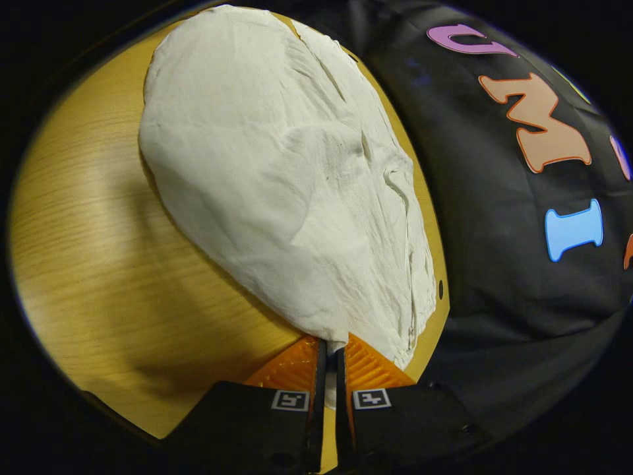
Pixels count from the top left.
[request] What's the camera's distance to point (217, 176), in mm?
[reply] 100
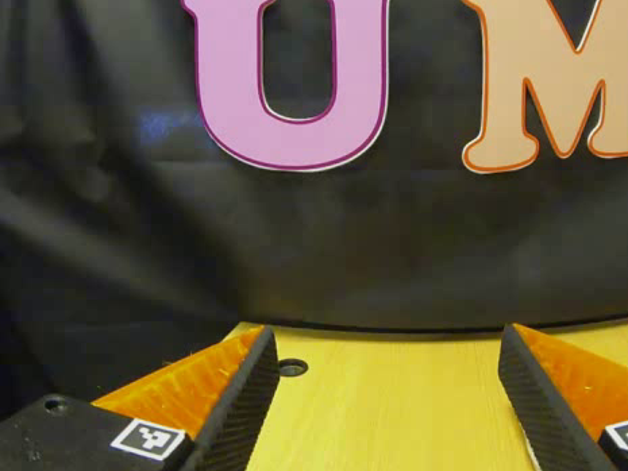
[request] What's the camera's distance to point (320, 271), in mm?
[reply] 644
